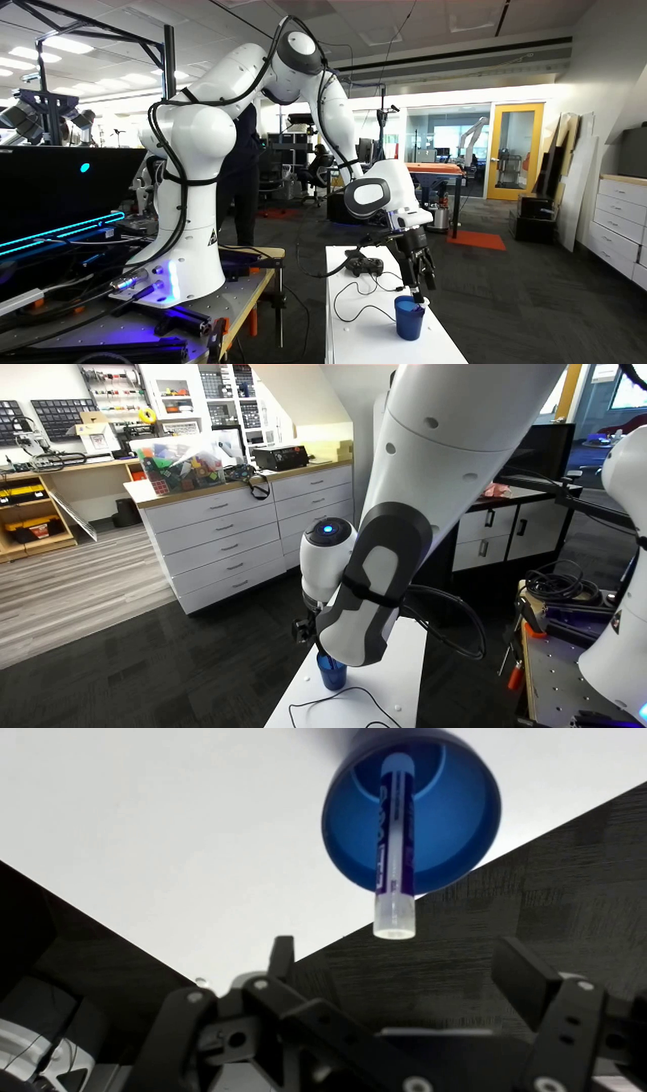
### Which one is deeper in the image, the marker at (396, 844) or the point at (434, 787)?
The point at (434, 787).

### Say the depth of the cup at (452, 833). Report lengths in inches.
7.3 inches.

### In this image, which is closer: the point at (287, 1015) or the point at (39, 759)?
The point at (287, 1015).

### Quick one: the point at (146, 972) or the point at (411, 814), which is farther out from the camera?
The point at (146, 972).

